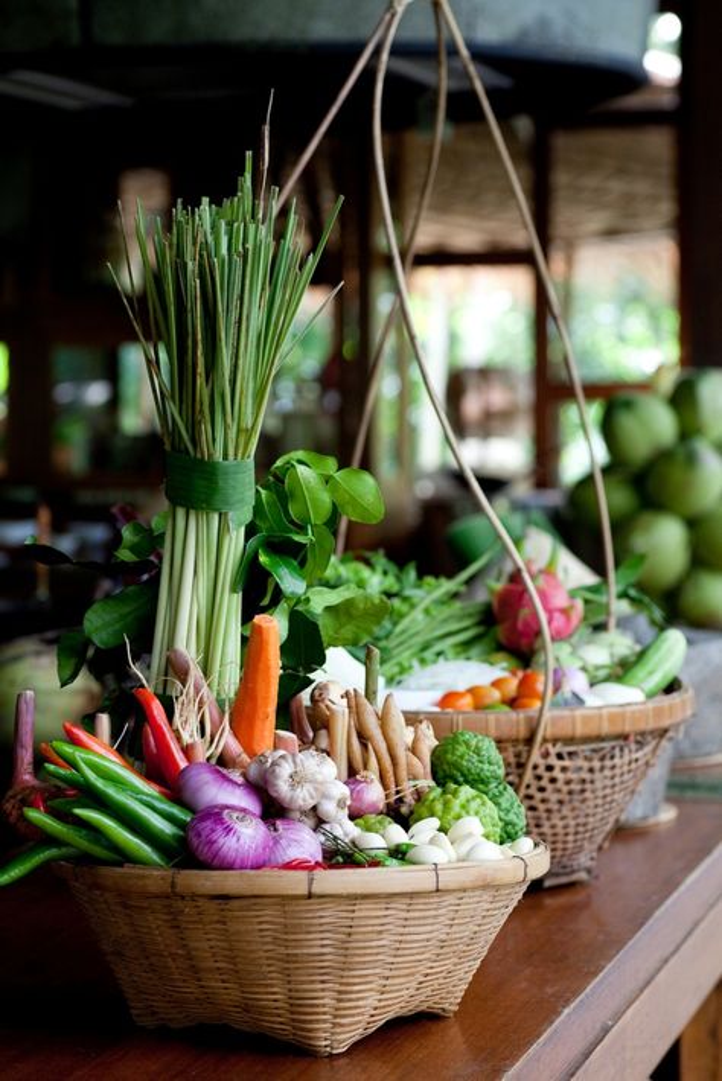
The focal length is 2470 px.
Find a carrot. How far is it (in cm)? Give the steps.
Location: (258, 688)
Edge pixels: (252, 757), (267, 615)
Apparent span = sqrt((267 - 252)**2 + (757 - 615)**2) = 143 px
True span ~ 11.3 cm
Distance = focal length * true span / apparent span = 2470 * 11.3 / 143 = 195.2 cm
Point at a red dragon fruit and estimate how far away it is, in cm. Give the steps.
Location: (526, 615)
Edge pixels: (497, 620), (579, 600)
Apparent span = sqrt((579 - 497)**2 + (620 - 600)**2) = 84 px
True span ~ 8.8 cm
Distance = focal length * true span / apparent span = 2470 * 8.8 / 84 = 258.8 cm
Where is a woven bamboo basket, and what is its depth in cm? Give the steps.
Location: (300, 941)
Edge pixels: (104, 950), (497, 932)
Apparent span = sqrt((497 - 104)**2 + (950 - 932)**2) = 393 px
True span ~ 28.8 cm
Distance = focal length * true span / apparent span = 2470 * 28.8 / 393 = 181.0 cm
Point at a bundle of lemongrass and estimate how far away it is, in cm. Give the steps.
Location: (215, 401)
Edge pixels: (215, 693), (247, 159)
Apparent span = sqrt((247 - 215)**2 + (693 - 159)**2) = 535 px
True span ~ 43.1 cm
Distance = focal length * true span / apparent span = 2470 * 43.1 / 535 = 199.0 cm
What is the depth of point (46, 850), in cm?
183.0
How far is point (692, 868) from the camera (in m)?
2.46
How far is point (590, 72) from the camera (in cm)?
347.6
